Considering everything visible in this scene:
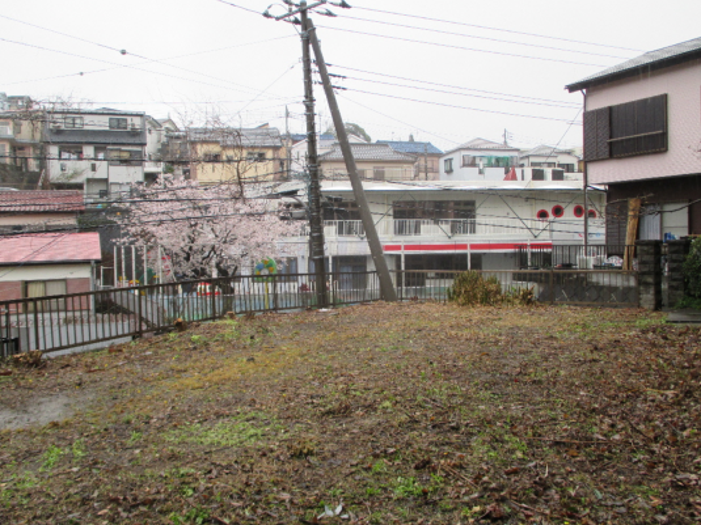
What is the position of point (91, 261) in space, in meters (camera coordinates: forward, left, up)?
(25.92, 12.05, 0.07)

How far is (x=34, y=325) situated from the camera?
29.4 ft

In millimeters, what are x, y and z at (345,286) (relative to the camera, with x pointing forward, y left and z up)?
(16454, 154, -692)

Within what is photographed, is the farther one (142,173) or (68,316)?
(142,173)

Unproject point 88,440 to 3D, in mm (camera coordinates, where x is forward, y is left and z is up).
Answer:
(4936, 2303, -1565)

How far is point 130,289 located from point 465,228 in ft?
77.3

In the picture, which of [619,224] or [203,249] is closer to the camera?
[619,224]

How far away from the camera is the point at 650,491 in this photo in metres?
3.51

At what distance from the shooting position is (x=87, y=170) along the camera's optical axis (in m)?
37.8

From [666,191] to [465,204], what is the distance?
15.8 meters

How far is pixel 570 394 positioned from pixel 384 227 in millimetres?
25414

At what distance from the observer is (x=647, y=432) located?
173 inches

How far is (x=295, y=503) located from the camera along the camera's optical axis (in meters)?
3.53

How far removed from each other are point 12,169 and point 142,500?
4280 cm

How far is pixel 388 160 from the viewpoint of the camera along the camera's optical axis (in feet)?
130

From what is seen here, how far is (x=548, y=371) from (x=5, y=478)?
5342 millimetres

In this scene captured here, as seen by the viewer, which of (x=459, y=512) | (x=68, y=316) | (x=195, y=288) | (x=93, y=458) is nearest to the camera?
(x=459, y=512)

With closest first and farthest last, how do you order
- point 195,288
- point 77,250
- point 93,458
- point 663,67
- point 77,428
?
point 93,458 → point 77,428 → point 195,288 → point 663,67 → point 77,250

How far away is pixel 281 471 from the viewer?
4.00m

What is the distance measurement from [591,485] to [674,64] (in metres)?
15.6

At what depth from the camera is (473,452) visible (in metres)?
4.16

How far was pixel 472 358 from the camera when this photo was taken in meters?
7.36

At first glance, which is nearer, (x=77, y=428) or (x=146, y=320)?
(x=77, y=428)
